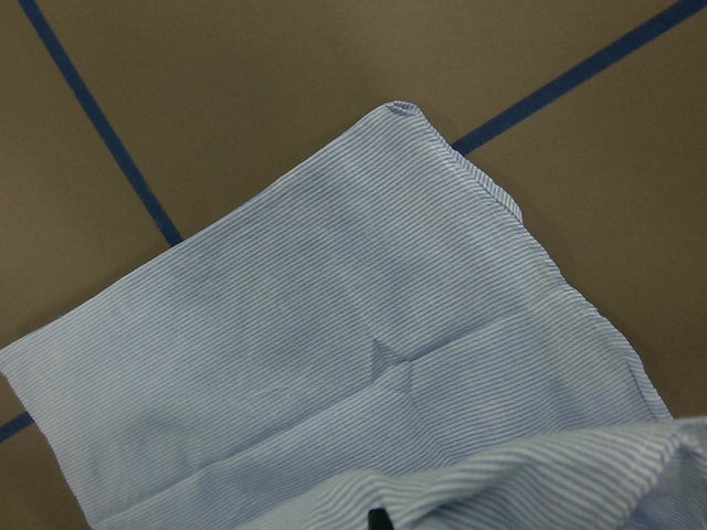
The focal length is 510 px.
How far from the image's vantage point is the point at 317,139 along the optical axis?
30.5cm

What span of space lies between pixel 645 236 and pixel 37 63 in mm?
387

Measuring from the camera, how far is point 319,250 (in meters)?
0.305

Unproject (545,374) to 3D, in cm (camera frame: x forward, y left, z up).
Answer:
(28.4, -10.6, -6.2)

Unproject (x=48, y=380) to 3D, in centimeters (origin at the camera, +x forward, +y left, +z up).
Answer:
(35.4, 21.3, -8.1)

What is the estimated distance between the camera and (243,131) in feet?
1.022

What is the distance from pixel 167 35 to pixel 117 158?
0.083 meters

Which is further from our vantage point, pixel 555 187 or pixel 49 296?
pixel 49 296

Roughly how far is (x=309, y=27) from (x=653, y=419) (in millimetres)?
294

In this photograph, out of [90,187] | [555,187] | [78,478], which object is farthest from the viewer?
[78,478]

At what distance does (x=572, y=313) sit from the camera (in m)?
0.275

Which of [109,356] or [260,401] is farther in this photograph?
[109,356]

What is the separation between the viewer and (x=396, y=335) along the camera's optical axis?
0.977 feet

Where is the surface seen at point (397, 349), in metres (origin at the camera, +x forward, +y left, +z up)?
(0.298, -0.025, -0.050)

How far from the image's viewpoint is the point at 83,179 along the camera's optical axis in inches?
13.11

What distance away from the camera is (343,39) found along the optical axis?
0.972ft

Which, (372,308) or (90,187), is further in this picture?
(90,187)

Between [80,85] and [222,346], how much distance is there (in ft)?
0.625

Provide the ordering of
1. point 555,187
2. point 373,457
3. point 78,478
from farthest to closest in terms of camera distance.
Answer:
point 78,478 → point 373,457 → point 555,187

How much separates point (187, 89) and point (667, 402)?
1.102 feet

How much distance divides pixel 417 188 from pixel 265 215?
93mm

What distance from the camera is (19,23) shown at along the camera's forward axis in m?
0.329

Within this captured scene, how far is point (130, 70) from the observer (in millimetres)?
320
